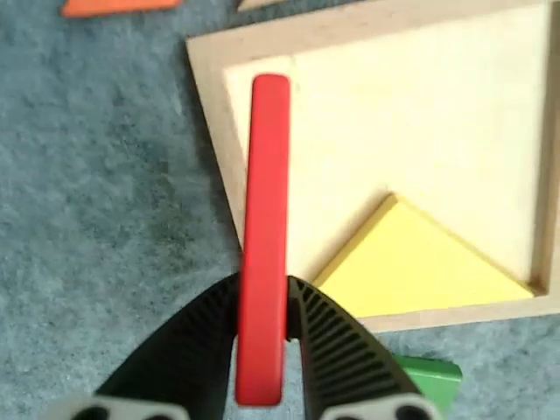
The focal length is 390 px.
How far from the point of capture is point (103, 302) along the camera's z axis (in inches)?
6.78

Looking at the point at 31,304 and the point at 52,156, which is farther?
the point at 31,304

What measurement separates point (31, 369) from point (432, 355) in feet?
0.629

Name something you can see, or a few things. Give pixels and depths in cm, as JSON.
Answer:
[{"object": "pale square wooden tray", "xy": [212, 131], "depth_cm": 12.9}, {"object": "smooth yellow triangle", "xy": [420, 267], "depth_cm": 14.7}]

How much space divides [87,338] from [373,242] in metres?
0.137

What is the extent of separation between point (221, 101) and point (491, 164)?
0.093 m

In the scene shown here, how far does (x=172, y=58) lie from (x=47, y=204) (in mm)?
77

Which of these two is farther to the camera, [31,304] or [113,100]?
[31,304]

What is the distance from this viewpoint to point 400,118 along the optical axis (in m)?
0.131

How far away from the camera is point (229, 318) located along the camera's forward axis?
0.340 ft

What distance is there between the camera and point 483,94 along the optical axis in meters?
0.126

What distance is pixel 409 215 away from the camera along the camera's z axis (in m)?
0.138

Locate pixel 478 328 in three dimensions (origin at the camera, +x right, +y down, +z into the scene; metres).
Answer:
(0.080, 0.050, 0.169)

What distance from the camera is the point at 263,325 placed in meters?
0.090

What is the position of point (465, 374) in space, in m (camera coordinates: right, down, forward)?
(0.080, 0.075, 0.181)

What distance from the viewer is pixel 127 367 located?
8.2 cm

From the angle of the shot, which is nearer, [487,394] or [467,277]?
[467,277]

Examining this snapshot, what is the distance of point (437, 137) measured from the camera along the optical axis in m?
0.133
